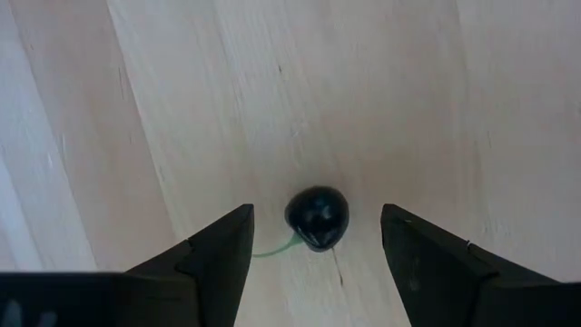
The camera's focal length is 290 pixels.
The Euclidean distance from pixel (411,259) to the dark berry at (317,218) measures 37 mm.
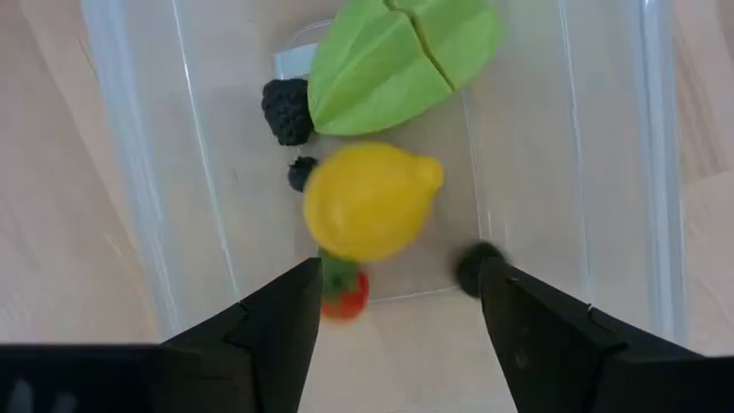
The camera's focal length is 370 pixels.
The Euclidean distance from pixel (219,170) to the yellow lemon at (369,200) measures 79 mm.
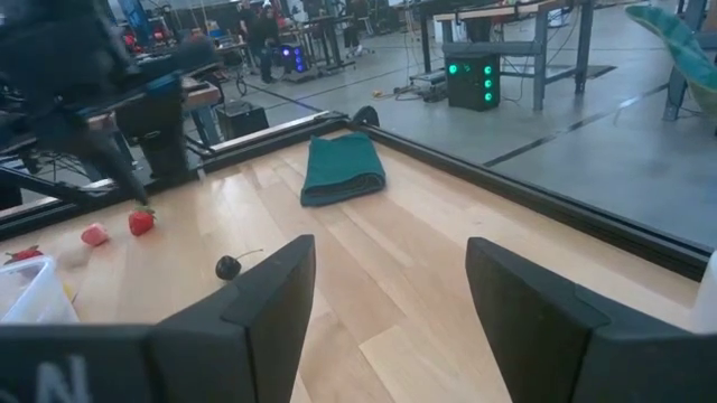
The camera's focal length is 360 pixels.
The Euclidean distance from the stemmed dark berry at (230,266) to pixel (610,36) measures 5064 mm.
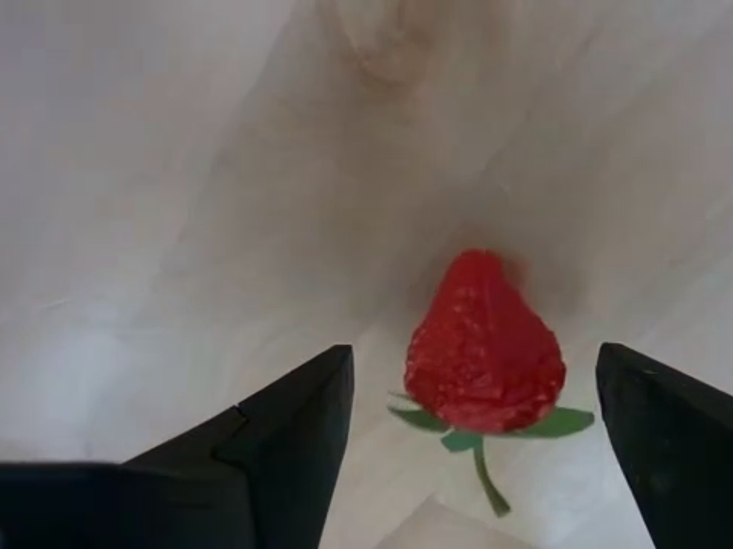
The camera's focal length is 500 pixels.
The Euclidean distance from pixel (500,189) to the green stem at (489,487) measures 93 mm.
